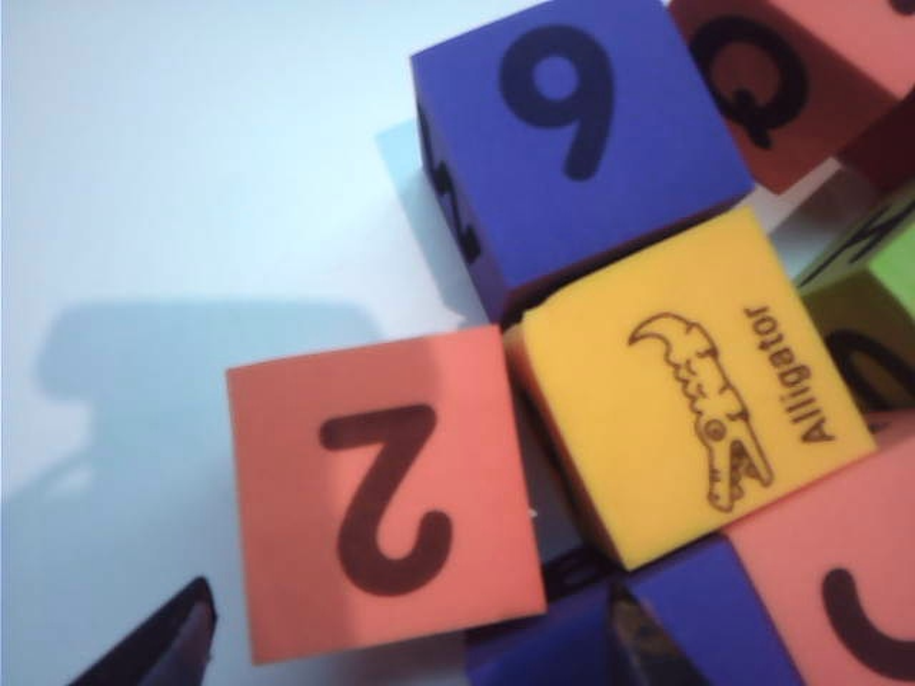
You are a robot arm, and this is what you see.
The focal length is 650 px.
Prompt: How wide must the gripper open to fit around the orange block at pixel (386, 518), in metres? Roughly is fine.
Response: about 0.05 m

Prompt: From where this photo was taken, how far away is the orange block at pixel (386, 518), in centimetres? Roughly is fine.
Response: about 11 cm

